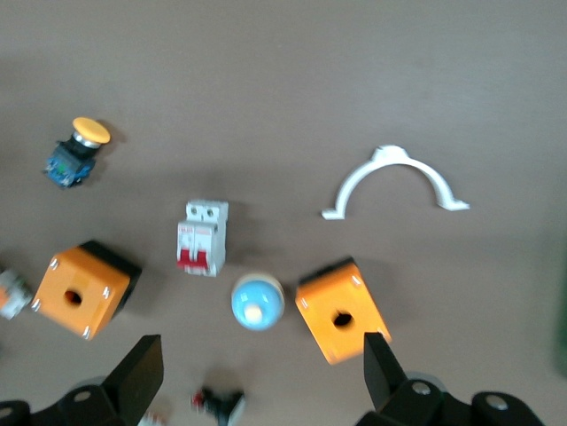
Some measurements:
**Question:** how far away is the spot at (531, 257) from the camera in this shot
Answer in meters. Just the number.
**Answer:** 0.383

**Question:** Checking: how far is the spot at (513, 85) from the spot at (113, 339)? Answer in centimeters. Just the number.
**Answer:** 56.3

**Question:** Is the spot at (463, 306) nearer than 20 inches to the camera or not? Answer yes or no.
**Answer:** Yes

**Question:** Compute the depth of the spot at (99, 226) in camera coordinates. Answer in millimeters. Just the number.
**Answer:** 423

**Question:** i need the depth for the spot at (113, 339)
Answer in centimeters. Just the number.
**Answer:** 46.0

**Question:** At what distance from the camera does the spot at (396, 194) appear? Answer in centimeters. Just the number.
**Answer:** 38.0

